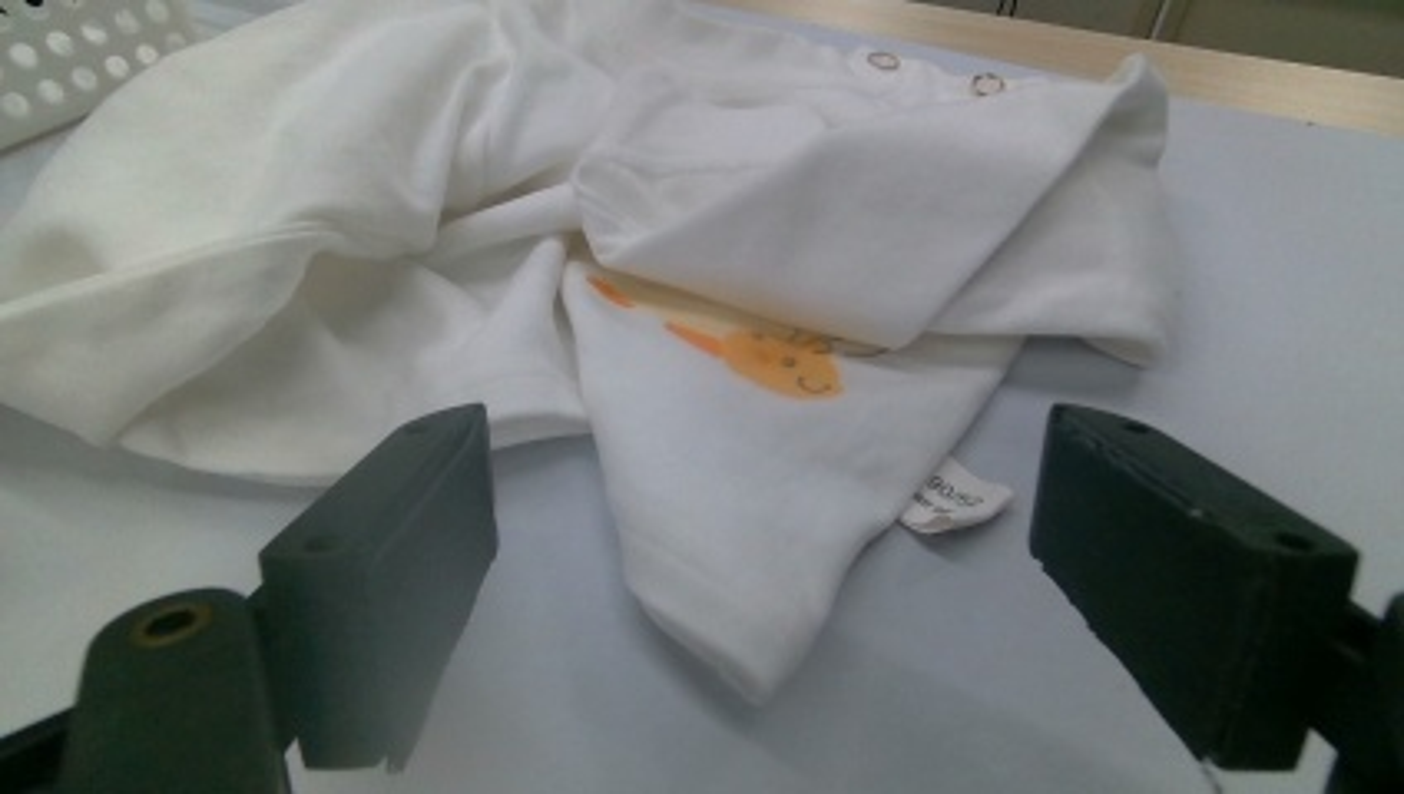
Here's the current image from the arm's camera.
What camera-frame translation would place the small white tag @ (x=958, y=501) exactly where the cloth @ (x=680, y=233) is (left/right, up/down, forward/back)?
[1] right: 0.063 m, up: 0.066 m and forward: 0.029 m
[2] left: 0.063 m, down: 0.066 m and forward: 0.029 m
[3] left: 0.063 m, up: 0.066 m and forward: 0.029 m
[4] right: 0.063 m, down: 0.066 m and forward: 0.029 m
3
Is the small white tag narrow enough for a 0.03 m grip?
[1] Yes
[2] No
1
